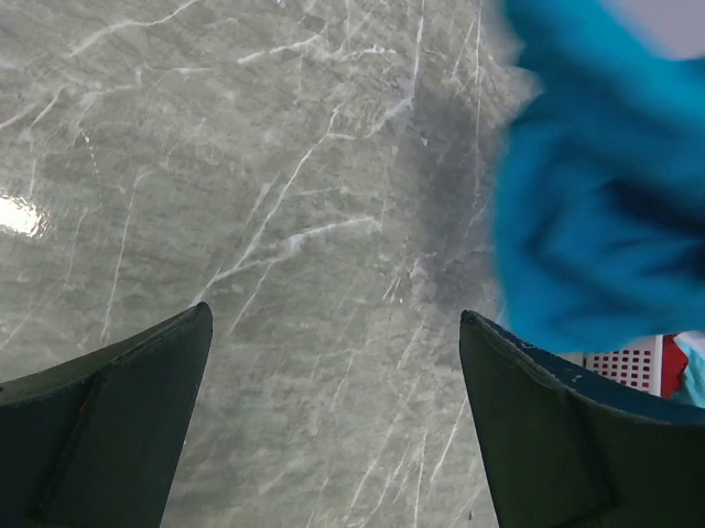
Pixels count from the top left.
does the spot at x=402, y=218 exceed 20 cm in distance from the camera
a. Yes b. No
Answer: a. Yes
